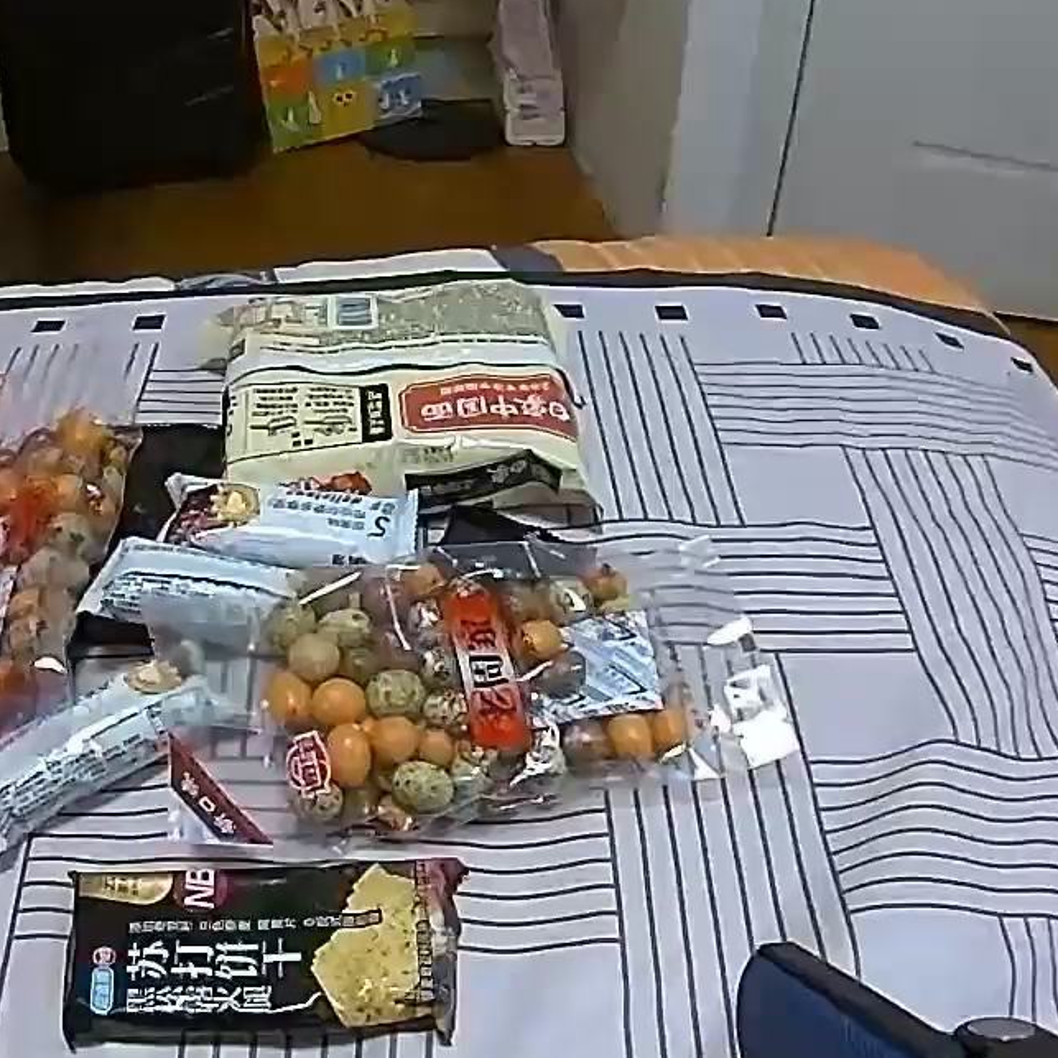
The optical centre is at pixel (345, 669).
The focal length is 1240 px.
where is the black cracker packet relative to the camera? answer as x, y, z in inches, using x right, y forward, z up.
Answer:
[-0.9, 14.4, -3.2]
